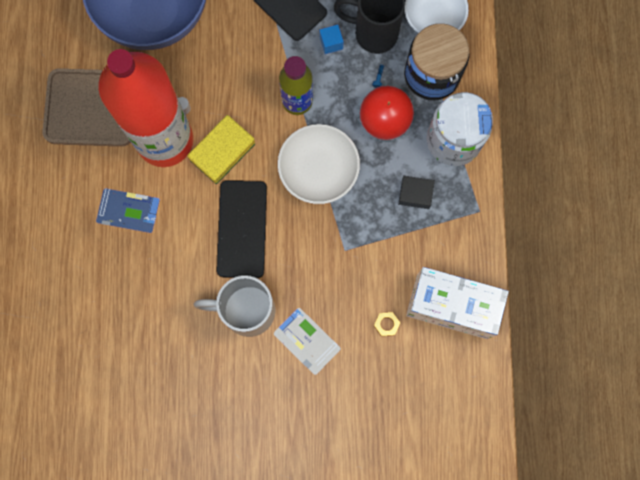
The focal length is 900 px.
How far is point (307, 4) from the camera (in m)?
1.385
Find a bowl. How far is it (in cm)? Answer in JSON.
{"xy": [436, 13], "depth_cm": 138.7}
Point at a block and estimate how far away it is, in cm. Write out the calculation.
Position in the image: (331, 39)
Endpoints: (327, 27), (335, 51)
Apparent size = √((335 - 327)² + (51 - 27)²) = 25 px
Real size ≈ 3.7 cm
Depth = focal length × real size / apparent size = 900 × 3.7 / 25 = 133.2 cm
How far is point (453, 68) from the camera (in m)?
1.270
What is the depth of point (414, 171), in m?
1.345
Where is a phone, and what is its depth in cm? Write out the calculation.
Position in the image: (241, 229)
Endpoints: (218, 228), (265, 230)
Apparent size = √((265 - 218)² + (230 - 228)²) = 47 px
Real size ≈ 6.9 cm
Depth = focal length × real size / apparent size = 900 × 6.9 / 47 = 132.1 cm
